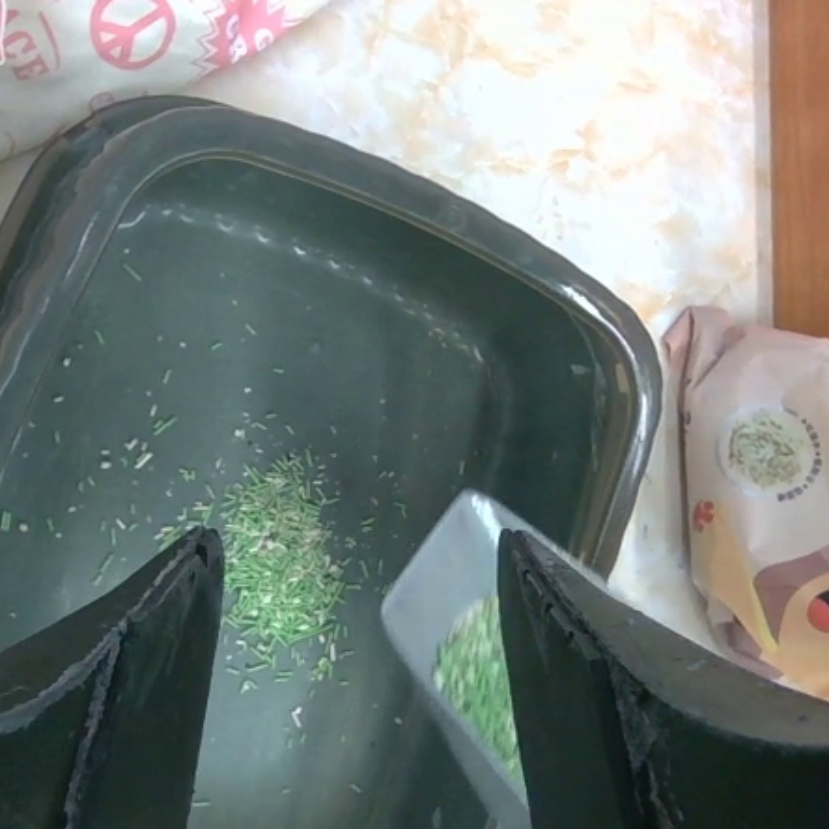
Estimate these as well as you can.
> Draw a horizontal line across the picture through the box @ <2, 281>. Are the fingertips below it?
yes
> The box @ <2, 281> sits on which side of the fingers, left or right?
left
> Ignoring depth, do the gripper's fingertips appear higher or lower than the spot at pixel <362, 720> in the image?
higher
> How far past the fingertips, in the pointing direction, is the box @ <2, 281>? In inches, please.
4.7
